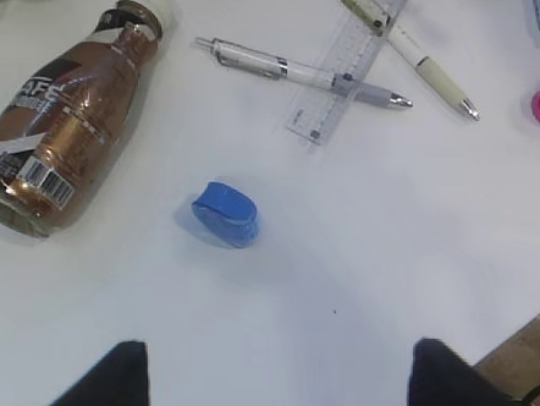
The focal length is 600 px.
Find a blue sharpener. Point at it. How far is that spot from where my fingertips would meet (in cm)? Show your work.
Where the fingertips would meet: pixel (279, 383), depth ~ 12.0 cm
Blue sharpener: pixel (224, 212), depth ~ 32.7 cm
Forward = object depth - fingertip depth = 32.7 - 12.0 = 20.7 cm
Right of the fingertips ~ -2.6 cm
Down from the fingertips ~ -3.9 cm
Total distance = sqrt(forward**2 + right**2 + down**2) = sqrt(20.7**2 + (-2.6)**2 + (-3.9)**2) = 21.2 cm
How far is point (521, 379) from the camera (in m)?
1.109
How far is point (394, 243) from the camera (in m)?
0.370
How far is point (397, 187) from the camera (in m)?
0.384
